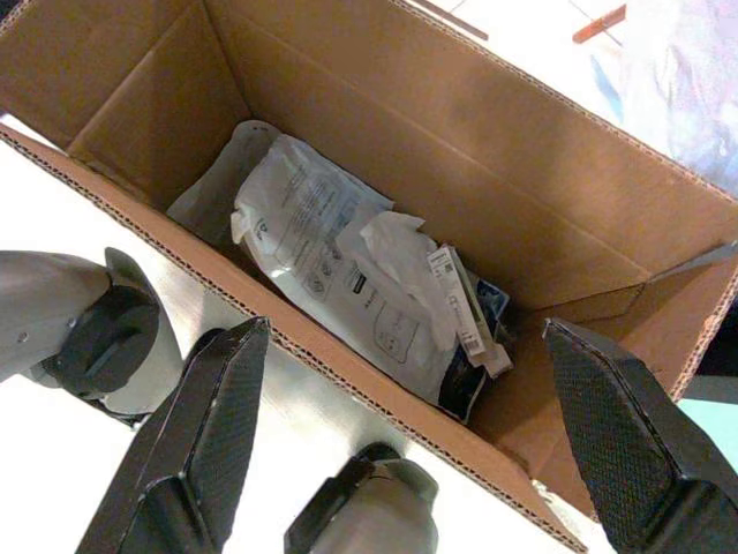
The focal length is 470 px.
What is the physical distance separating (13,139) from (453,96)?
0.269 meters

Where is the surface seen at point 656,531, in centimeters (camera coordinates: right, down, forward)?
(4.4, 4.0, 7.1)

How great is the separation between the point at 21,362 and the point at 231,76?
1.108 feet

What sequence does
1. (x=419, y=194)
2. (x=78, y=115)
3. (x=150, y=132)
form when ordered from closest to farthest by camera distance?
(x=78, y=115)
(x=150, y=132)
(x=419, y=194)

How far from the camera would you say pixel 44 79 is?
304 mm

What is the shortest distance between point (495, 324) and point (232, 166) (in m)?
0.373

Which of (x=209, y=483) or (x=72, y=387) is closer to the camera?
(x=209, y=483)

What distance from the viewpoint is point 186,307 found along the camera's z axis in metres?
0.643

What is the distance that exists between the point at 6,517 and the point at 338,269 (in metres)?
0.534

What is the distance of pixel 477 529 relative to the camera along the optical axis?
2.021ft

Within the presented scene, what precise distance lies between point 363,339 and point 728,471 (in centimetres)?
43.7

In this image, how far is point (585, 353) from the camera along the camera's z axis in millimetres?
92

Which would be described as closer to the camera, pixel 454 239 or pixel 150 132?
pixel 150 132

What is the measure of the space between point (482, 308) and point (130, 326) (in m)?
0.404

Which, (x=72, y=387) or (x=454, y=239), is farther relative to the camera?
(x=454, y=239)

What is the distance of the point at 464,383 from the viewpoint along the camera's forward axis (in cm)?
53.2

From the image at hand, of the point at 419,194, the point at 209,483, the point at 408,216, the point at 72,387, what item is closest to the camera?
the point at 209,483

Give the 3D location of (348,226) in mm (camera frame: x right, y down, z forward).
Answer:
(-23, -51, 507)

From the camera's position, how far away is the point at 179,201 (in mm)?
535

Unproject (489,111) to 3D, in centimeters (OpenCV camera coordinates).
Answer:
(7.8, -10.6, 30.1)

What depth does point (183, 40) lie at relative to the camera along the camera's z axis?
389mm

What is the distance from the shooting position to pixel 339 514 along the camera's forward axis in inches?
10.51

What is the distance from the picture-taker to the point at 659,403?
7.7cm
